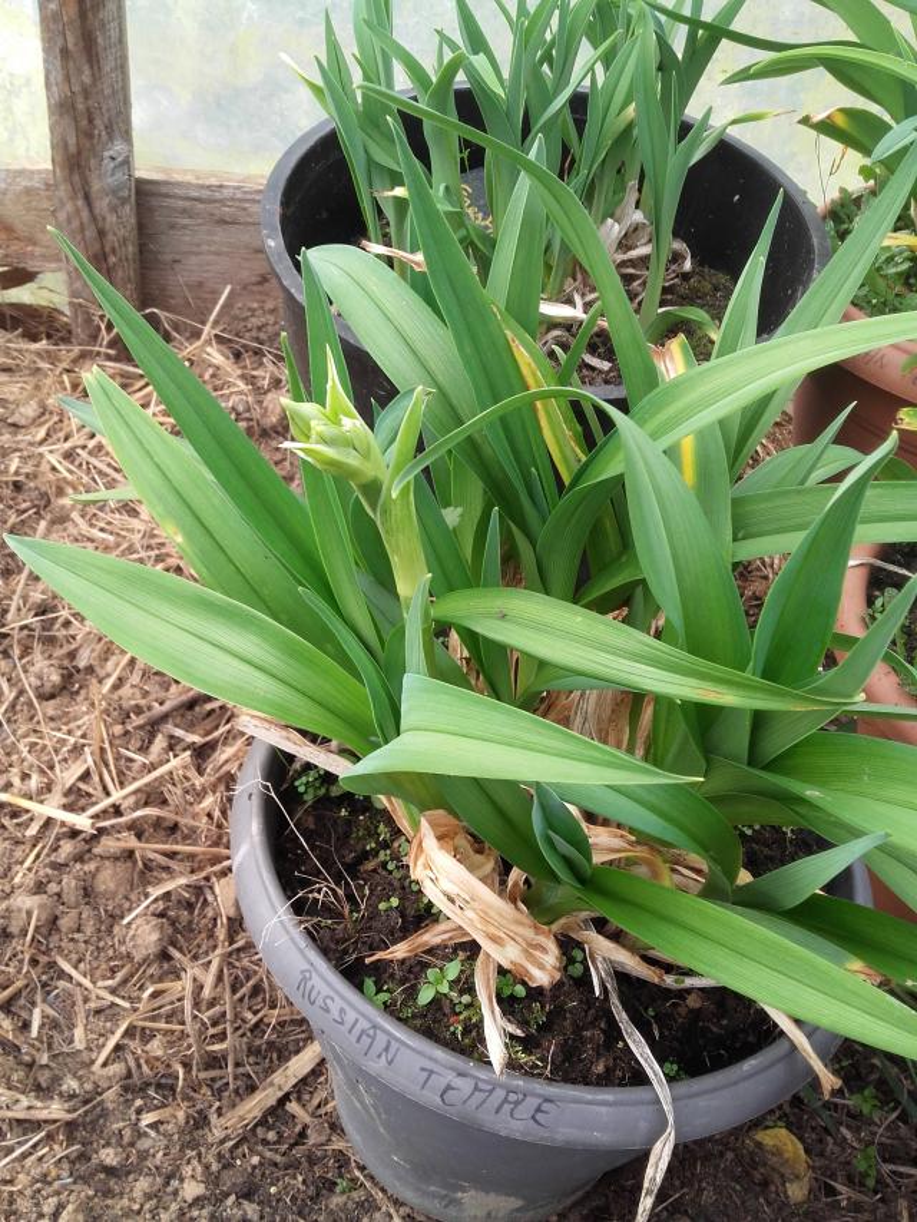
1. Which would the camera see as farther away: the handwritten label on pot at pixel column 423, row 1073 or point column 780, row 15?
Point column 780, row 15
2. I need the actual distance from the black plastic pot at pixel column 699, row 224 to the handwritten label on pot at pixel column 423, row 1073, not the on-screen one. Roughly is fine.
About 72cm
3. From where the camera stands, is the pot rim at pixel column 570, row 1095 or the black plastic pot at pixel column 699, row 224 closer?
The pot rim
